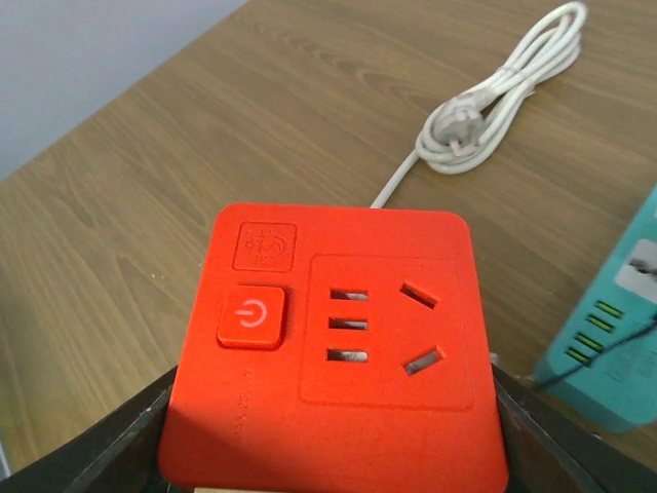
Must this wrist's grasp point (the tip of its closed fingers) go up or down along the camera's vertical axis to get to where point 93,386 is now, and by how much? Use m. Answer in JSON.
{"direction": "down", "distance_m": 0.065}

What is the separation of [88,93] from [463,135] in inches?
17.41

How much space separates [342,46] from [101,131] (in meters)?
0.276

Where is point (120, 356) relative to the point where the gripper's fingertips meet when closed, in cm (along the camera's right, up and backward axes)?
(-15.2, -4.6, -19.3)

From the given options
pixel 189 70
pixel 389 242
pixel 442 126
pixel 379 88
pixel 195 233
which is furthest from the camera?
pixel 189 70

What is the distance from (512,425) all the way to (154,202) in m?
0.356

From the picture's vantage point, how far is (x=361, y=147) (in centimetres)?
33.9

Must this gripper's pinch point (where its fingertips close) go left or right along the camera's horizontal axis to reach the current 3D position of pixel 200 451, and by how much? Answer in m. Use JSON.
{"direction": "left", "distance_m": 0.022}

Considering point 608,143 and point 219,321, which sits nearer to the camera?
point 219,321

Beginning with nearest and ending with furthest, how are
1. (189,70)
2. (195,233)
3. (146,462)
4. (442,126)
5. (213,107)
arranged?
(146,462)
(442,126)
(195,233)
(213,107)
(189,70)

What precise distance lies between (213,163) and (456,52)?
0.249 meters

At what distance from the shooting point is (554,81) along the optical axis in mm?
329

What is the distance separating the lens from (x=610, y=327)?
0.202 m

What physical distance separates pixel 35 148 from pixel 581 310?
0.571 m

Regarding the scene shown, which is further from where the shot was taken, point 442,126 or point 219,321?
point 442,126

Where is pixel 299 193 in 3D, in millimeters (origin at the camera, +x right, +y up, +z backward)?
(-25, 44, -328)

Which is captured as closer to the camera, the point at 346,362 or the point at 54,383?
the point at 346,362

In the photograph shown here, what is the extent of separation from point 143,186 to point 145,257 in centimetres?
8.2

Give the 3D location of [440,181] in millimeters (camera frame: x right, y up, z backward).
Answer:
(84, 51, -304)

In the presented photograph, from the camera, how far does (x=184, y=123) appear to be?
408 millimetres

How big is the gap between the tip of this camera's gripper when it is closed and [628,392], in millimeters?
168

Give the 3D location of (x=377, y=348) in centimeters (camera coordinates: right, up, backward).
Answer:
(0.9, -1.9, -7.6)

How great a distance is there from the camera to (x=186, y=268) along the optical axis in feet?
1.034

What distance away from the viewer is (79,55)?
1.489ft

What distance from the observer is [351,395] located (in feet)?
0.233

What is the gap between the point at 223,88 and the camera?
424 mm

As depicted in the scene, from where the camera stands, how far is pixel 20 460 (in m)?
0.266
